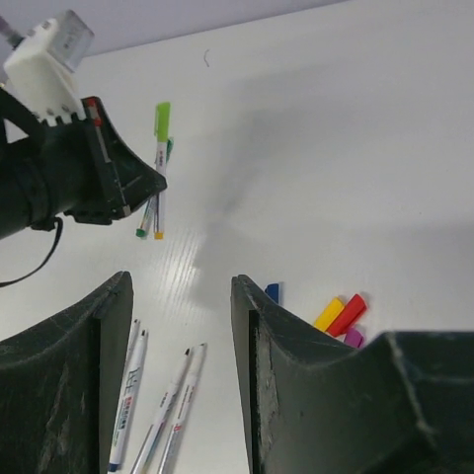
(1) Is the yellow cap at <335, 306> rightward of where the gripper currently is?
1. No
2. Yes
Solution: 2.
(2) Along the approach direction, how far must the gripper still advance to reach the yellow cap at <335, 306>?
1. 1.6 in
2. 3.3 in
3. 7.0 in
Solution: 2.
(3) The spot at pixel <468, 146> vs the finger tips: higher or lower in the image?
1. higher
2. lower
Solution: 1.
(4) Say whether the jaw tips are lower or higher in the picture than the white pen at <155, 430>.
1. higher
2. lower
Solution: 1.
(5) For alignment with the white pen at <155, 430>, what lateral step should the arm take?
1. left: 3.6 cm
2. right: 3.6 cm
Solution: 1.
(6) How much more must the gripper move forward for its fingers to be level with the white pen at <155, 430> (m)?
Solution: 0.006 m
